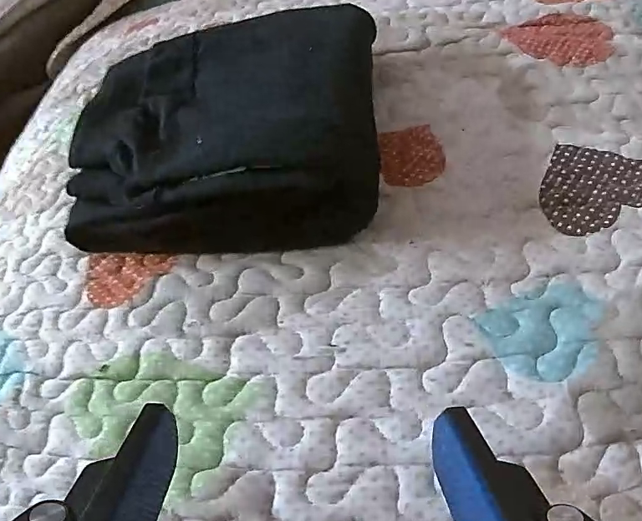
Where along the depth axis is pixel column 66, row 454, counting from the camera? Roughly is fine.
Pixel column 66, row 454 appears at a camera distance of 21 centimetres.
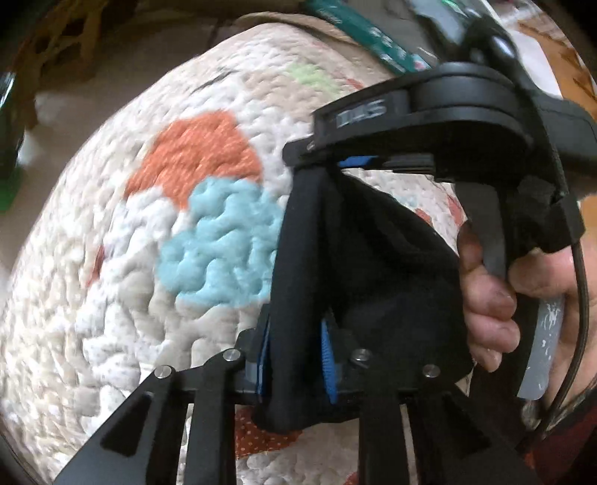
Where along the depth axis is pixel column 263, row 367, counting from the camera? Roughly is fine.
Pixel column 263, row 367 appears at a camera distance of 8 centimetres.
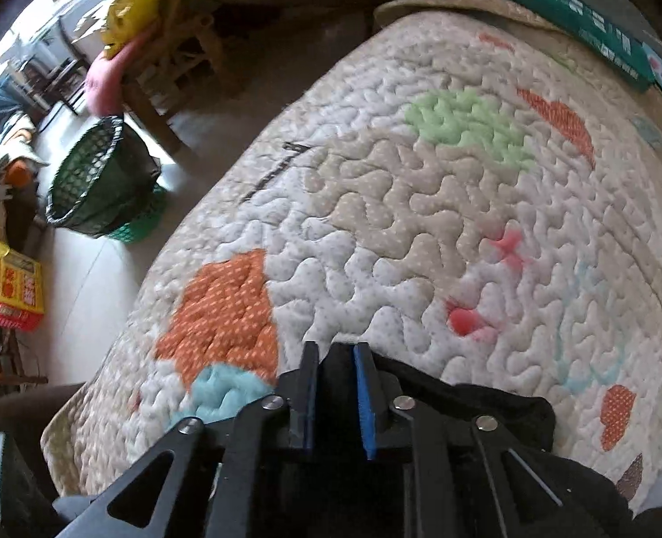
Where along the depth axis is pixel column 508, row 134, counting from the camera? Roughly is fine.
Pixel column 508, row 134 appears at a camera distance of 15 centimetres.
